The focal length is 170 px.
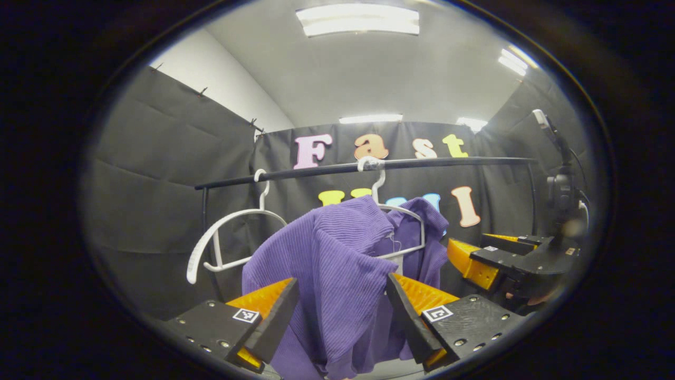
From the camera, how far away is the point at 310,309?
0.18 meters

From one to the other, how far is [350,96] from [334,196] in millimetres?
1953

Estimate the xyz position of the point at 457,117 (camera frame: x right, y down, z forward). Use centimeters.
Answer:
(236.5, -166.2, 237.4)

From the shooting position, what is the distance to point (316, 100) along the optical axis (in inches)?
84.29

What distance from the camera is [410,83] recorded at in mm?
1707

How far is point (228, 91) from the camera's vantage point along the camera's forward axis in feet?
3.32

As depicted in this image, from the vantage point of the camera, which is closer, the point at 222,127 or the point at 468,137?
the point at 222,127

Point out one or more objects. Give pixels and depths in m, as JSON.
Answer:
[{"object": "grey ceiling", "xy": [401, 74], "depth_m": 1.550}, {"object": "purple shirt", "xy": [337, 264], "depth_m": 0.164}, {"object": "white wall", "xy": [221, 84], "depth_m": 0.896}, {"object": "rail", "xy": [369, 166], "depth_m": 0.283}]

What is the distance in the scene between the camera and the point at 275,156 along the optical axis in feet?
3.72

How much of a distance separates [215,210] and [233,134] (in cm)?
62.2

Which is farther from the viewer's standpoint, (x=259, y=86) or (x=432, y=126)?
(x=259, y=86)

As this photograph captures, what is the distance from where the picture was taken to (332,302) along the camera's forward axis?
0.456 ft

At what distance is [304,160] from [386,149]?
0.58 metres

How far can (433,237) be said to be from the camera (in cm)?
29.0

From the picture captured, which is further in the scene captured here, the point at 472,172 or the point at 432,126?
the point at 432,126

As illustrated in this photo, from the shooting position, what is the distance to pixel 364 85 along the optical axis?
1.84 m

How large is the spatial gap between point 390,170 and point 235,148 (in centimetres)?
107.4

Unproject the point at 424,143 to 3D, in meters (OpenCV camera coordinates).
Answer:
(0.647, -0.412, 1.095)
